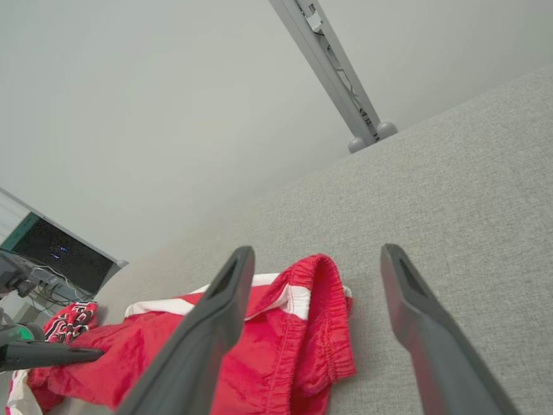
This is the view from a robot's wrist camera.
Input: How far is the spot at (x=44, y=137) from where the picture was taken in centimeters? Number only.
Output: 87.0
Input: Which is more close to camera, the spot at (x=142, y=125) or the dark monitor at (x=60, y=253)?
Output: spot at (x=142, y=125)
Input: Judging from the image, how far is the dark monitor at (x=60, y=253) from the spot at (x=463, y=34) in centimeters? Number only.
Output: 199.4
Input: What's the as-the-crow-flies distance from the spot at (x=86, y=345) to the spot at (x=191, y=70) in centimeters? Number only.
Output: 54.0
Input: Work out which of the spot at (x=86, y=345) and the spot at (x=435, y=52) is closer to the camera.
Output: spot at (x=86, y=345)
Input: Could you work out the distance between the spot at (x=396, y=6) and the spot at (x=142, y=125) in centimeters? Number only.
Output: 60.2
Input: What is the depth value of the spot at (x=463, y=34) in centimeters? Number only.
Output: 53.0
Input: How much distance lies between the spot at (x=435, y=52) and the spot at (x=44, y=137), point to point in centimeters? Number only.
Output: 94.3
